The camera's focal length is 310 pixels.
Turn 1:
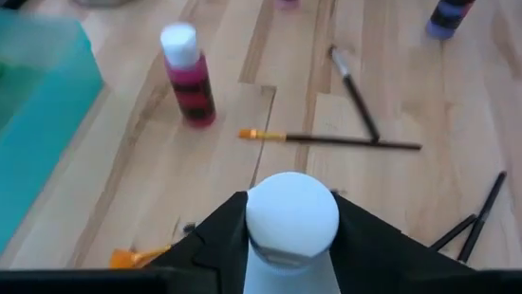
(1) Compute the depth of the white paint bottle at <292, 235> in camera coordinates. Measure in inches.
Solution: 3.2
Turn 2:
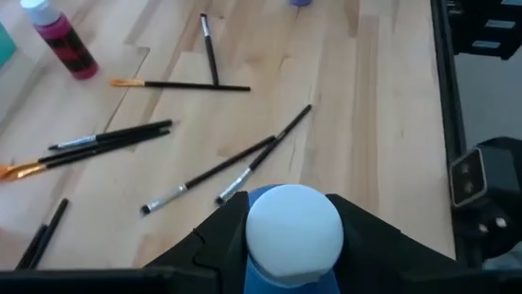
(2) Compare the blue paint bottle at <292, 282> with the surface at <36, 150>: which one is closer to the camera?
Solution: blue paint bottle at <292, 282>
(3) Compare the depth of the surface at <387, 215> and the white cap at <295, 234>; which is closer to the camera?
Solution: white cap at <295, 234>
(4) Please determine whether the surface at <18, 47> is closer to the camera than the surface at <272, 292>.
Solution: no
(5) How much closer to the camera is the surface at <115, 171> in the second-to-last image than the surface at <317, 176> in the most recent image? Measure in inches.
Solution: 1.8
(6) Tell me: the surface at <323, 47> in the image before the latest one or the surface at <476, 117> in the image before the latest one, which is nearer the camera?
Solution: surface at <476, 117> in the image before the latest one
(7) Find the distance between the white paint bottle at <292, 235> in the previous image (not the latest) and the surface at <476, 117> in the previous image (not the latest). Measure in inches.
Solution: 12.4
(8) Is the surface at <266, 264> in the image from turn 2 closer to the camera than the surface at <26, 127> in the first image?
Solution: yes
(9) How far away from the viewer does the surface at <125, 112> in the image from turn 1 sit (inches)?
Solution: 12.5
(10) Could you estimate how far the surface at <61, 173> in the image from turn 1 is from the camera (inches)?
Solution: 11.0
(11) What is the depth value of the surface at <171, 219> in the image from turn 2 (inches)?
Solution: 12.1
